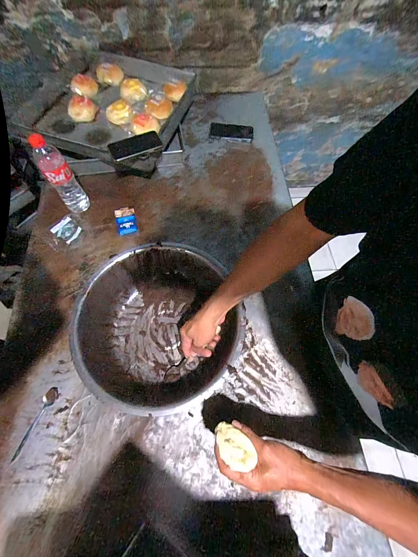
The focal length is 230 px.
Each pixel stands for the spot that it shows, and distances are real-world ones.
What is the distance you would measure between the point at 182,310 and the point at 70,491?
0.415 metres

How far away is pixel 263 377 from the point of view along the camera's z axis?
55.8 cm

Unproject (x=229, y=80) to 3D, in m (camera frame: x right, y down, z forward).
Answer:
(0.093, -0.880, 1.038)

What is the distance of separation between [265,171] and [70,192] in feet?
2.059

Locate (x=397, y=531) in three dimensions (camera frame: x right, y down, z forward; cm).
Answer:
(23.0, 31.0, 28.6)

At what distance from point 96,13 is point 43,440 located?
1202mm

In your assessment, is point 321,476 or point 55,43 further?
point 55,43

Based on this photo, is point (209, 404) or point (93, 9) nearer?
point (209, 404)

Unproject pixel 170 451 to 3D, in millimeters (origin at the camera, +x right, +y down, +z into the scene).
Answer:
(-79, 360, 486)

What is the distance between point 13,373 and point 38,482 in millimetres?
225

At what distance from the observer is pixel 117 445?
0.479 m

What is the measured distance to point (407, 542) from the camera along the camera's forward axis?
27.9 centimetres

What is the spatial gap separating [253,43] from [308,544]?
144.9cm

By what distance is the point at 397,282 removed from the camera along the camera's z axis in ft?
1.144

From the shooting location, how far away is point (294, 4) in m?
0.772

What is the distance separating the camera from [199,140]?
92.7 centimetres

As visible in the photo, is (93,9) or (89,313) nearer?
(89,313)

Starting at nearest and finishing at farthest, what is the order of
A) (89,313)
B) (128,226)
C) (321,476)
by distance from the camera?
(321,476) < (89,313) < (128,226)

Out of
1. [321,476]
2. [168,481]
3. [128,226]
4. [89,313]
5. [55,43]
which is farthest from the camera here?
[55,43]

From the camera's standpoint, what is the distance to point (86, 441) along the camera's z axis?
48.7 centimetres

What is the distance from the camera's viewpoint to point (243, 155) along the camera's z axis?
0.817 metres

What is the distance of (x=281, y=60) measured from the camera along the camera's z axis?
98.4cm

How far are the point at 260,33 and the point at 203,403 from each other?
4.071 feet
